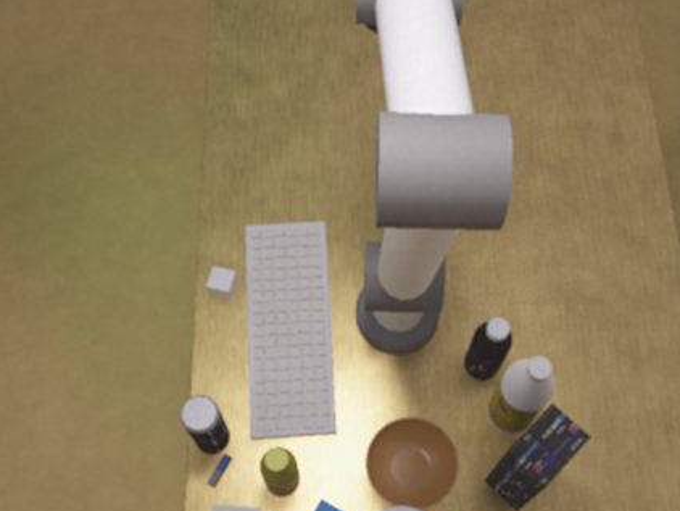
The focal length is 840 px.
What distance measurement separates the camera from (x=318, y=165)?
145.0 cm

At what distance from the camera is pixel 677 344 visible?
130.2cm

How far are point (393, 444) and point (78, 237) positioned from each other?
1.410 m

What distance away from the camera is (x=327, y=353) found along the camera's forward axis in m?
1.281

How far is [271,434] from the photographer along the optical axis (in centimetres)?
122.4

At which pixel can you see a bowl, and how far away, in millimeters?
(411,463), 1213 millimeters

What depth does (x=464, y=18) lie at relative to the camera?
5.232 ft

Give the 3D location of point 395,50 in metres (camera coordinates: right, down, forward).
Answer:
(0.052, -0.188, 0.790)

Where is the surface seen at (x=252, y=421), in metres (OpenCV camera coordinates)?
(-0.131, 0.248, 1.232)

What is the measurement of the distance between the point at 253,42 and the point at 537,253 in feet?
2.122

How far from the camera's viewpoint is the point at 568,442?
1.044 m

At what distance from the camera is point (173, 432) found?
6.840 feet

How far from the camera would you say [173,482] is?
202.8 cm

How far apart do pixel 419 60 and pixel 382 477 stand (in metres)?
0.662
